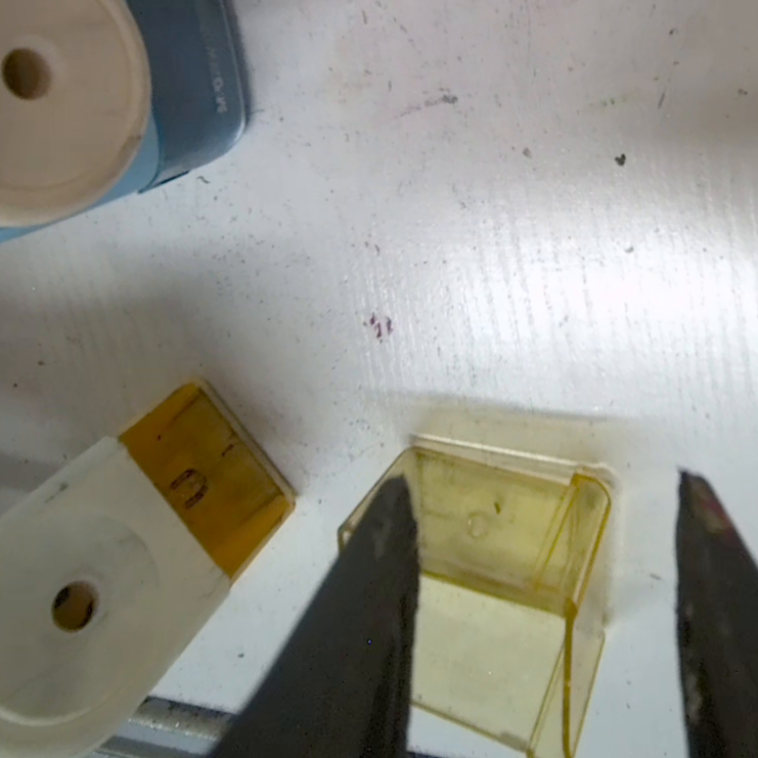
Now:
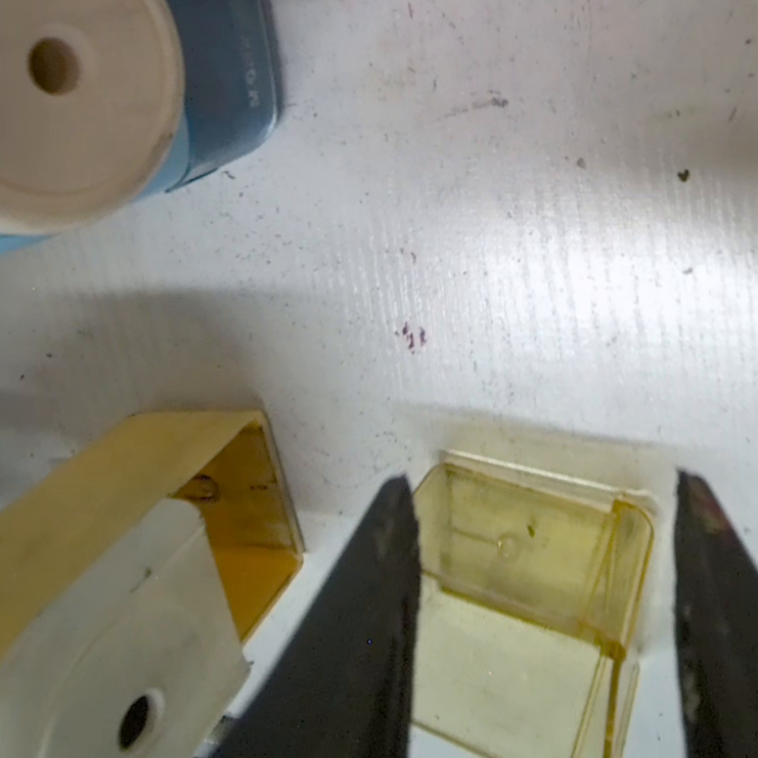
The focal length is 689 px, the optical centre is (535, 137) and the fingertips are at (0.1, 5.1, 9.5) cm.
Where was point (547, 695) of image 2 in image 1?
[517, 664]
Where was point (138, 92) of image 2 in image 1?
[107, 96]
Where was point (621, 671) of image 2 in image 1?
[575, 629]
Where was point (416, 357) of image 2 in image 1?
[384, 345]
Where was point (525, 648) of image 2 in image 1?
[496, 622]
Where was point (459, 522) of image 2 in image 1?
[431, 503]
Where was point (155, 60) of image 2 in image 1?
[123, 67]
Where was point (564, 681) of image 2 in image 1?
[532, 651]
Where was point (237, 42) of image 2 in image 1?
[204, 52]
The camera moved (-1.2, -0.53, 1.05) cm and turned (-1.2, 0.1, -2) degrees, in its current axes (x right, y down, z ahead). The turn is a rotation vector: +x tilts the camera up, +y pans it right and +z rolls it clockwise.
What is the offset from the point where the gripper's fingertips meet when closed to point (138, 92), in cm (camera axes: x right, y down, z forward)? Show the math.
Same point in image 1: (107, 96)
Lens distortion: small
Without the rotation = (107, 96) rotated by (1.2, -0.1, 2) degrees = (107, 66)
Disparity in x = 107 - 138 = -31 px
Pixels from centre = 107 - 535 = -428 px
Depth = (focal length * move right - pixels from centre * move ahead) / disparity = (689 * (-1.2) - (-428) * 1.05) / (-31) = (-826.8 - (-449.4)) / (-31) = -377.4 / (-31) = 12.2 cm
Right of the camera = (x - centre x) * depth / focal length = (138 - 535) * 12.2 / 689 = -7.0 cm
Down from the camera = (y - centre y) * depth / focal length = (92 - 137) * 12.2 / 689 = -0.8 cm
Offset = (right, down, depth) - fingertips = (-7.0, -0.8, 12.2) - (0.1, 5.1, 9.5) = (-7.1, -5.9, 2.7) cm
Between the fingers? no
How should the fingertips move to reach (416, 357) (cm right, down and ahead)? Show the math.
Same point in image 1: (384, 345)
Lens distortion: small
Without the rotation = (384, 345) rotated by (1.2, -0.1, 2) degrees = (377, 324)
Disparity in x = 377 - 416 = -39 px
Pixels from centre = 377 - 535 = -158 px
Depth = (focal length * move right - pixels from centre * move ahead) / disparity = (689 * (-1.2) - (-158) * 1.05) / (-39) = (-826.8 - (-165.9)) / (-39) = -660.9 / (-39) = 16.9 cm
Right of the camera ≈ -2.9 cm
Down from the camera ≈ 5.0 cm
Offset = (right, down, depth) - fingertips = (-2.9, 5.0, 16.9) - (0.1, 5.1, 9.5) = (-3.0, -0.1, 7.4) cm
Between the fingers? no
